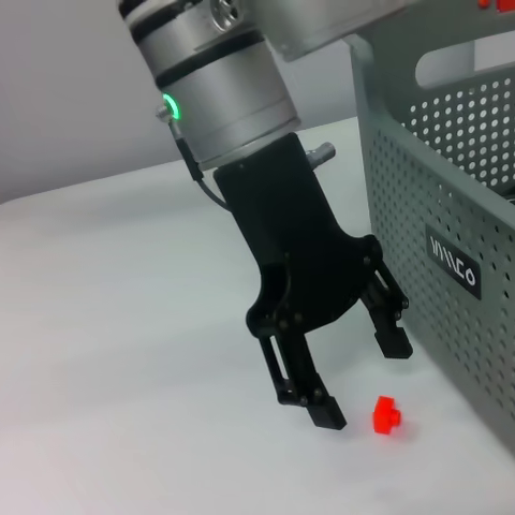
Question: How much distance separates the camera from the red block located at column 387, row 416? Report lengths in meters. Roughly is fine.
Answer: about 0.38 m

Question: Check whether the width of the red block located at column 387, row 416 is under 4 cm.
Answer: yep

